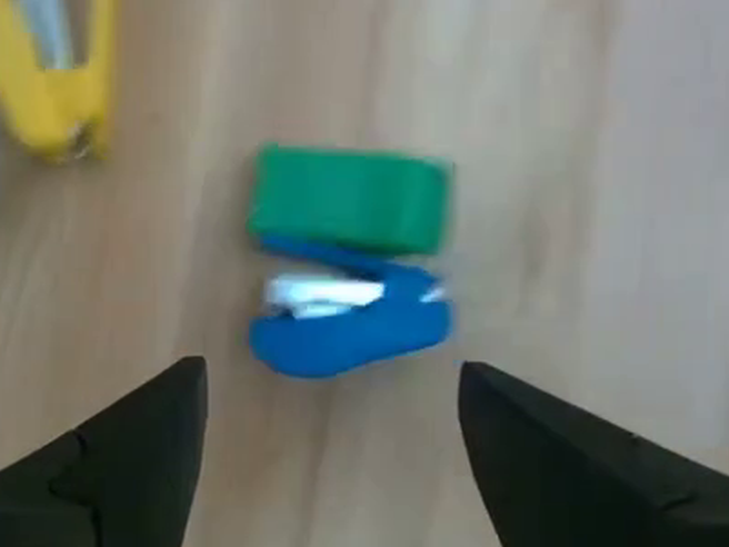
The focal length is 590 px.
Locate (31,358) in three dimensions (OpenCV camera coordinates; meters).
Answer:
(-0.068, 0.018, 0.114)

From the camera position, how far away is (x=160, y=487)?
0.076 meters

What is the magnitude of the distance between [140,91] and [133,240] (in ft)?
0.104

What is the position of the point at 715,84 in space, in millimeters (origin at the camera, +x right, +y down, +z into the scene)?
(82, -45, 154)

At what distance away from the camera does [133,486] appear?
2.62 inches

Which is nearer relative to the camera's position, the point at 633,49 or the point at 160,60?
the point at 160,60

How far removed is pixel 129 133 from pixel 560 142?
0.097m

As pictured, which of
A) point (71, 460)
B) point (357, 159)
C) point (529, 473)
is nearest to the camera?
point (71, 460)

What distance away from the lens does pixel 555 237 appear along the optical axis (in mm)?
143

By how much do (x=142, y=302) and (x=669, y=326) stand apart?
12.1 cm

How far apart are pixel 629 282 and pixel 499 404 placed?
0.071 m

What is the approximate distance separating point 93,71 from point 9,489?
0.077m

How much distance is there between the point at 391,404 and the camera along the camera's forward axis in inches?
5.23

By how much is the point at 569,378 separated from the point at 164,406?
0.097 m

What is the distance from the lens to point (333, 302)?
0.372ft

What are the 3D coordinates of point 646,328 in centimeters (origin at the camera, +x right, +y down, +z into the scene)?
(6.5, 1.3, 14.8)

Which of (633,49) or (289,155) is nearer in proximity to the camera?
(289,155)

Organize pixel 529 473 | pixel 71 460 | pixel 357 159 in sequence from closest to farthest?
pixel 71 460 < pixel 529 473 < pixel 357 159

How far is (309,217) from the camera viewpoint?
11.2 centimetres

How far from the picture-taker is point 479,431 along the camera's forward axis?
99mm

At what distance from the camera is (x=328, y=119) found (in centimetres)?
13.0

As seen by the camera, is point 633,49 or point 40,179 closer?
point 40,179

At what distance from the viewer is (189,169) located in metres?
0.123
